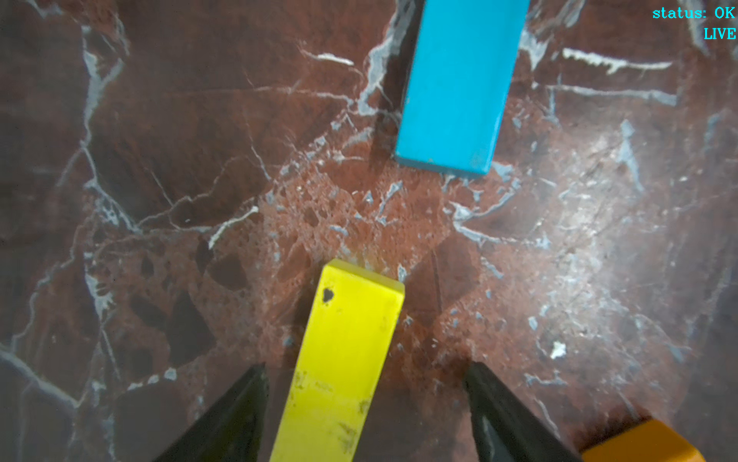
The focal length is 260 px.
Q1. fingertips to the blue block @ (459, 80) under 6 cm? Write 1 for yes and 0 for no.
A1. 0

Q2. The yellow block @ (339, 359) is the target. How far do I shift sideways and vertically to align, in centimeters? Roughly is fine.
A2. Left by 1 cm, up by 1 cm.

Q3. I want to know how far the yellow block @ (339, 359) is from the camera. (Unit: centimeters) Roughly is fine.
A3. 9 cm.

